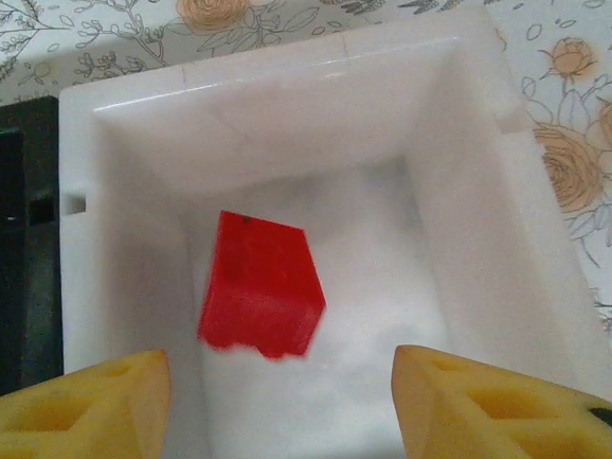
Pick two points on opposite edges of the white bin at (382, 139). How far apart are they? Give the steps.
Real size ~ 12.2 cm
Opposite edges: (64, 308), (558, 210)
Apparent size = sqrt((558 - 64)**2 + (308 - 210)**2) = 504 px
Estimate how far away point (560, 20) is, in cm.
19.1
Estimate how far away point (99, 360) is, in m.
0.096
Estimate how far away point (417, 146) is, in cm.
16.3
